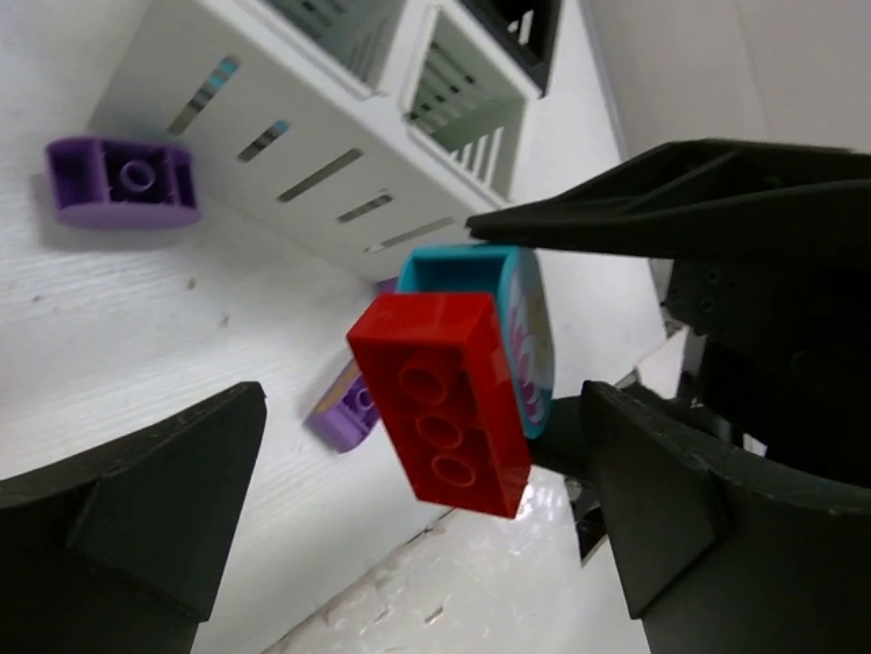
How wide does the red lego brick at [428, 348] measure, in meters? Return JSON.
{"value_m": 0.034}

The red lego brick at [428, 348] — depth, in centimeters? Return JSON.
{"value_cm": 12.0}

